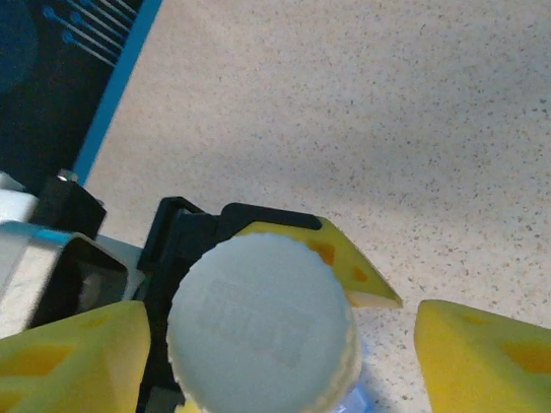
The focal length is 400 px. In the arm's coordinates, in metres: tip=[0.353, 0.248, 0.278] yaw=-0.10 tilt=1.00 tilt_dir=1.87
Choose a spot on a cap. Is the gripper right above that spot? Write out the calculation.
Cap: at (259, 316)
Going straight down, the gripper lands at: (281, 321)
Error right in the image ≈ 0.001 m
Error up in the image ≈ 0.001 m
Image right, in the arm's axes = (cos(yaw), sin(yaw)) = (cos(-0.10), sin(-0.10)) = (0.995, -0.100)
Image up, in the arm's axes = (-sin(yaw), cos(yaw)) = (0.100, 0.995)
Move = error right · image right + error up · image up = 0.001 · (0.995, -0.100) + 0.001 · (0.100, 0.995) = (0.001, 0.001) m
New position = tip + move = (0.353, 0.248) + (0.001, 0.001) = (0.354, 0.249) m
Distance to move = √(0.001² + 0.001²) = 0.001 m
Lined up (within 0.02 m)? 0.001 < 0.02, so yes
